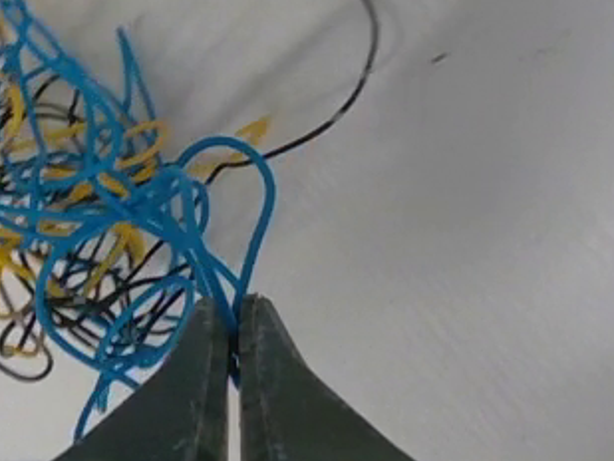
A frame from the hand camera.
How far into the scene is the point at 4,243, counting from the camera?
Its depth is about 27.2 cm.

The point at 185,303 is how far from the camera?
Roughly 26.3 cm from the viewpoint.

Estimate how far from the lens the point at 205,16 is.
Around 23.1 cm.

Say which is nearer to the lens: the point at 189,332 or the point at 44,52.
Should be the point at 189,332.

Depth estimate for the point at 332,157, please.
The camera is 23.7 cm from the point at 332,157.

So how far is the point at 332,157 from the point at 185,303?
6.7 cm or so.

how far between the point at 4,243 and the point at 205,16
About 10.2 cm.

